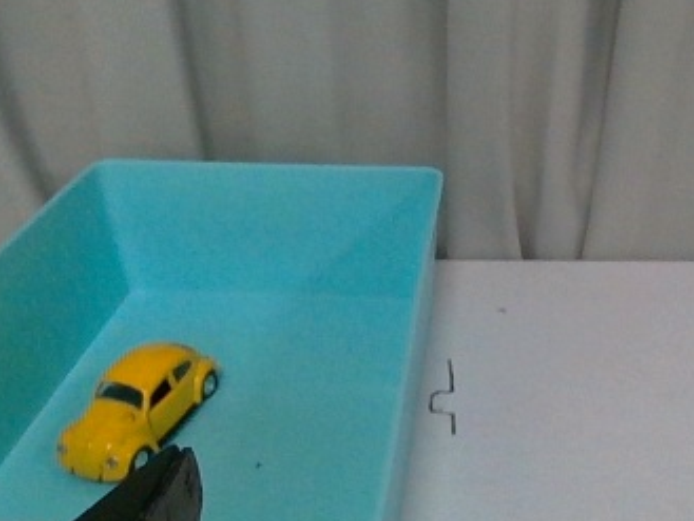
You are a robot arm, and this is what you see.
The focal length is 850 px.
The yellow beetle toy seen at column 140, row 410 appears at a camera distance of 0.446 metres.
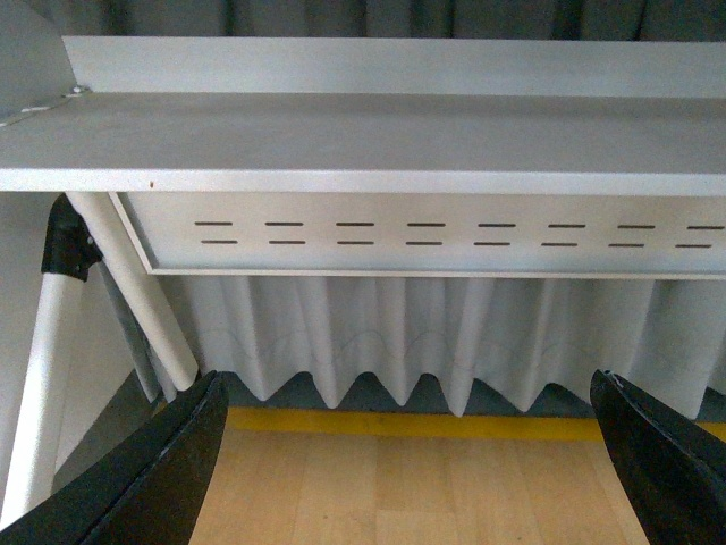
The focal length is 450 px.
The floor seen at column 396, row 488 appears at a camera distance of 0.722 metres.
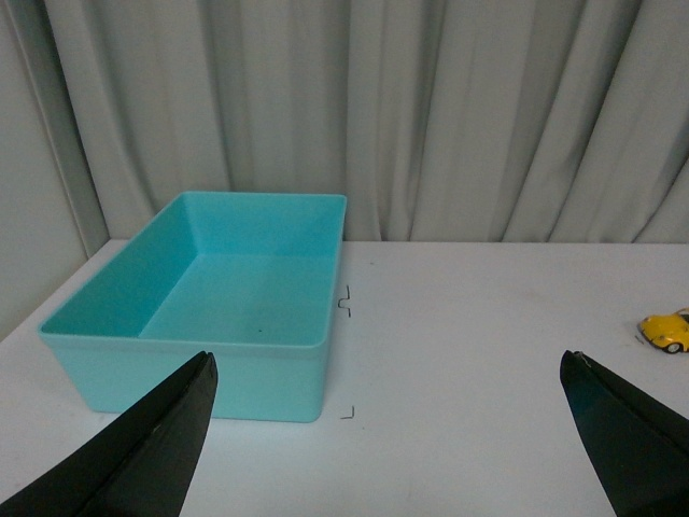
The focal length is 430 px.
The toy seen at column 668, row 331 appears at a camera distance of 0.471 metres.
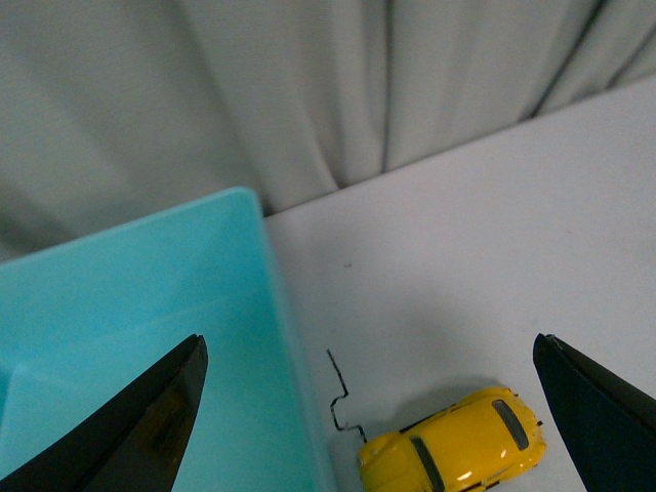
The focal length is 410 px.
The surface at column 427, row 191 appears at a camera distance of 0.355 metres.
